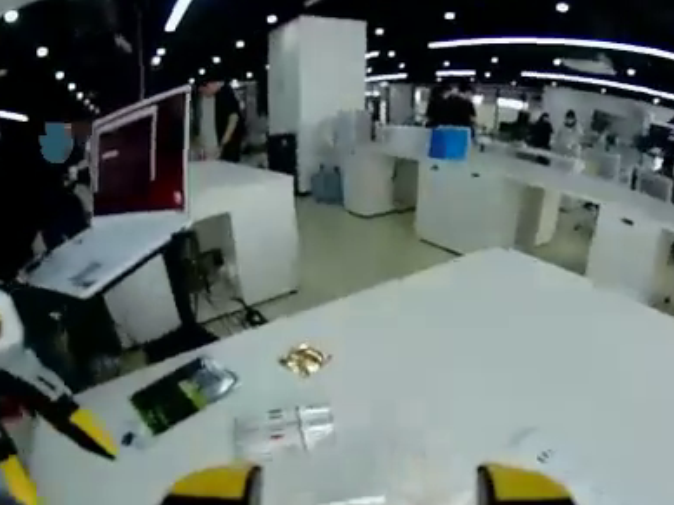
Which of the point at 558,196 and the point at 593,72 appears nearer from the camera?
the point at 558,196

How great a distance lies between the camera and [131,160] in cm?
64.7

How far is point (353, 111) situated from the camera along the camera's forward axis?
3.891 m

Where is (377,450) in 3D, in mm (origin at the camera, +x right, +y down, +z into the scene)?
(44, 225, 370)

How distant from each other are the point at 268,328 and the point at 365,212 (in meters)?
3.437

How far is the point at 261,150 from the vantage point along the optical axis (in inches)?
208.95

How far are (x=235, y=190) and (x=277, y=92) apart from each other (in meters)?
3.425

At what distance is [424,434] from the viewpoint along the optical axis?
0.386 m

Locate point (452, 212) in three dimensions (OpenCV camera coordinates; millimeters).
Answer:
(923, -340, 2833)

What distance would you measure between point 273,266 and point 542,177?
202.8 cm

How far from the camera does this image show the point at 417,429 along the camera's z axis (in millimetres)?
395

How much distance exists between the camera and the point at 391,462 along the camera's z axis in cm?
35.1

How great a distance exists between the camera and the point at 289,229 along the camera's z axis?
2217 mm

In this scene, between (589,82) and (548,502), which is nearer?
(548,502)

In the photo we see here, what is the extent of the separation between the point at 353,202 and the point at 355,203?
1.22 inches

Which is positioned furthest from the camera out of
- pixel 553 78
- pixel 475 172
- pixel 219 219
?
pixel 553 78

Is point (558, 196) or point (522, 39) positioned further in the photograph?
point (522, 39)

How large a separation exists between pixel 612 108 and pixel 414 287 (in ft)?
18.508

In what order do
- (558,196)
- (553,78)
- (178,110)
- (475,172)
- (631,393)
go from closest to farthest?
(631,393) → (178,110) → (475,172) → (558,196) → (553,78)

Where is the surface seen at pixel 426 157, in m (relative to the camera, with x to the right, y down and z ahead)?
(0.750, -0.838, 3.002)

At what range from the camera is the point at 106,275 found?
18.11 inches

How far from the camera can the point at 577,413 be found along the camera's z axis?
37.6 cm

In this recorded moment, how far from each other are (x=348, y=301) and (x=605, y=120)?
571.4 centimetres
